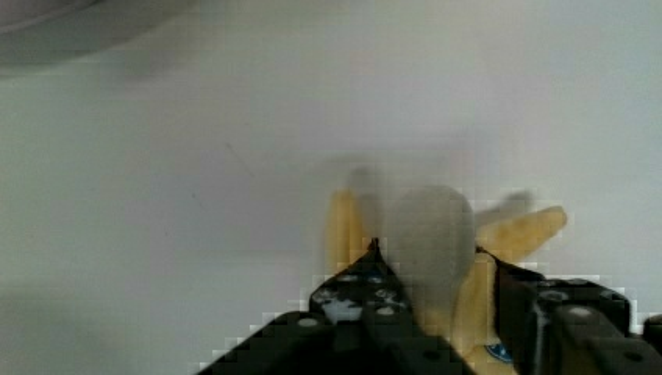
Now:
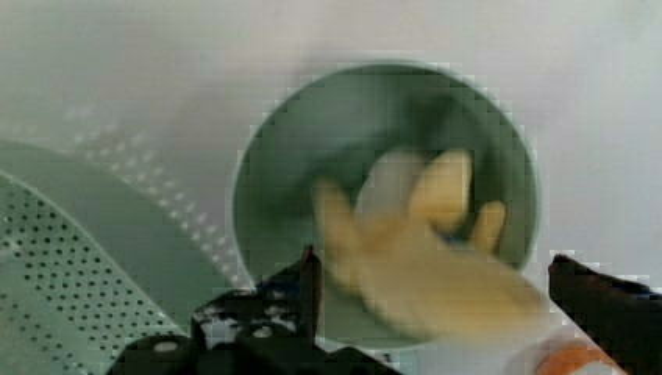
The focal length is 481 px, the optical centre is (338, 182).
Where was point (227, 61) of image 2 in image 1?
out of view
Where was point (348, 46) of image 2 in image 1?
out of view
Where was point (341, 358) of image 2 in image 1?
on the gripper
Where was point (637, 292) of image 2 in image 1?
on the gripper
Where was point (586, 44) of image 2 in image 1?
out of view
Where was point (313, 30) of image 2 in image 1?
out of view
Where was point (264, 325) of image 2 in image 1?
on the gripper
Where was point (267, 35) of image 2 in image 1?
out of view
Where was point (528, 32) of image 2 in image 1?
out of view
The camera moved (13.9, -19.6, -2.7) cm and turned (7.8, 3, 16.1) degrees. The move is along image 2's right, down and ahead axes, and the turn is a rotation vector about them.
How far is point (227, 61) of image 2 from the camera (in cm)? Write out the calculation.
In image 1: out of view, so can't triangulate
Depth ≈ 27.0 cm
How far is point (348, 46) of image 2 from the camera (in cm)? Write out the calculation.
In image 1: out of view, so can't triangulate
Depth ≈ 26.8 cm
